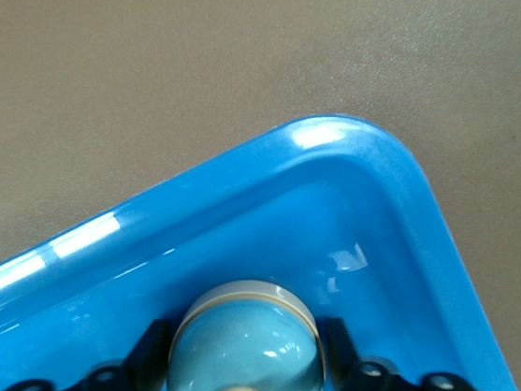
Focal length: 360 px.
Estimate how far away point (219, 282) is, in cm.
15.2
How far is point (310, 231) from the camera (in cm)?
15.0
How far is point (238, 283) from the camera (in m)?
0.147
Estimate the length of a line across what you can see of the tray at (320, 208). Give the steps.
Real size ≈ 15.6 cm
Edges: (6, 261), (465, 270)
Size in pixels = √((465 − 6)² + (270 − 261)²) = 459 px
